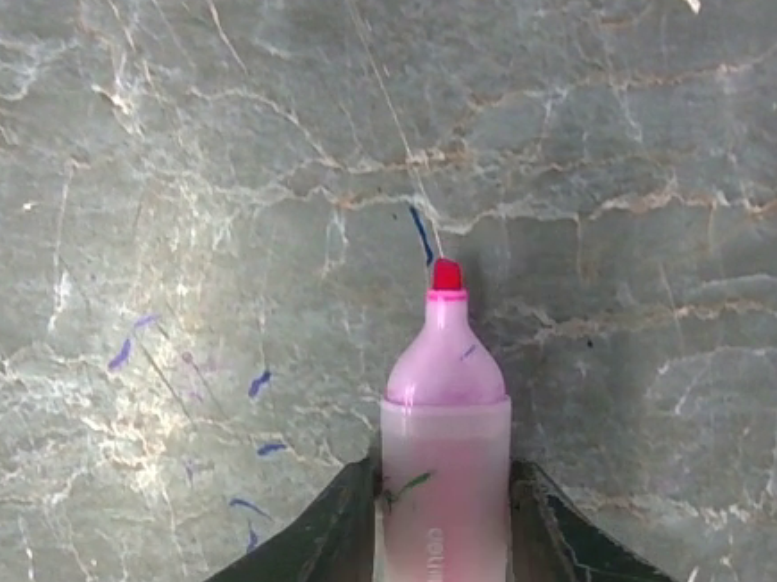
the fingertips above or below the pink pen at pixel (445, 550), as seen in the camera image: Above.
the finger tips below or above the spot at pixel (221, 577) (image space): Above.
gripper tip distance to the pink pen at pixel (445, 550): 0.6in.
